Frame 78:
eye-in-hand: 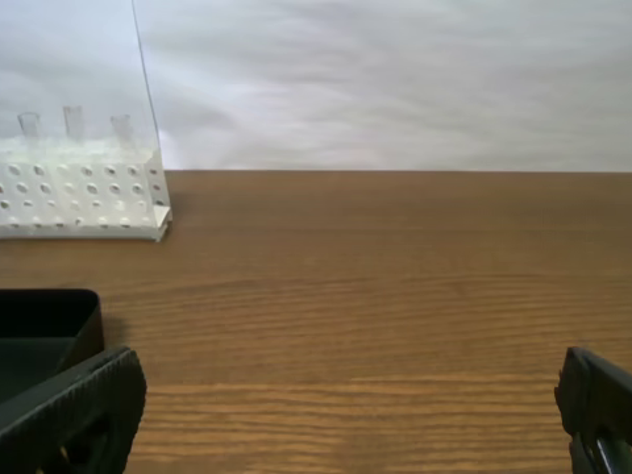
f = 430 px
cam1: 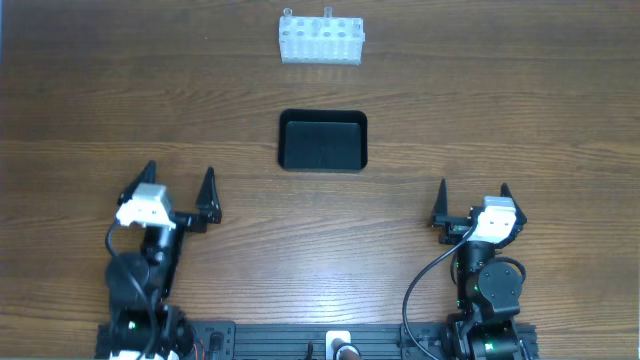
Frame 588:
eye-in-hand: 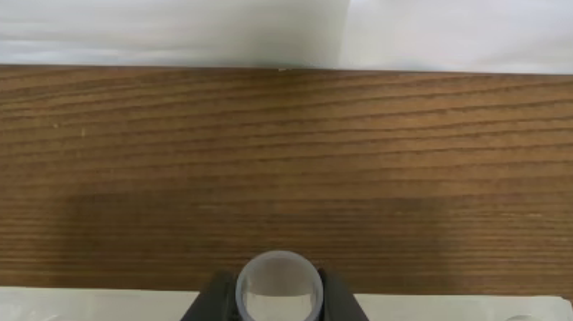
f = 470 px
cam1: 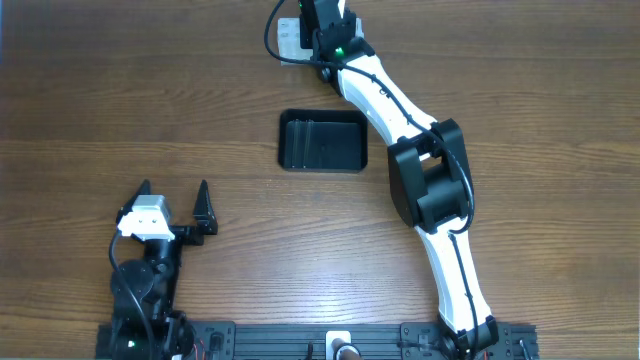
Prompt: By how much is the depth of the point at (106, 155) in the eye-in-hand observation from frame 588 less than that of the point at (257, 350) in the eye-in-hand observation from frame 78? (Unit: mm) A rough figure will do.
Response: 86 mm.

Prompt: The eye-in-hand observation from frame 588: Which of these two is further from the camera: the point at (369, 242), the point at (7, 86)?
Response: The point at (7, 86).

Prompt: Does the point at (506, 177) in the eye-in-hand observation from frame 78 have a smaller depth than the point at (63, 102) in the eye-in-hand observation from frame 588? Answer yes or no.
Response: No.

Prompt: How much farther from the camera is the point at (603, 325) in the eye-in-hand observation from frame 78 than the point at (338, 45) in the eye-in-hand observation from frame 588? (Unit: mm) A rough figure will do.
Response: 89 mm.

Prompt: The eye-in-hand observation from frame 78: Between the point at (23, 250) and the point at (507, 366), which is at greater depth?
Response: The point at (23, 250).

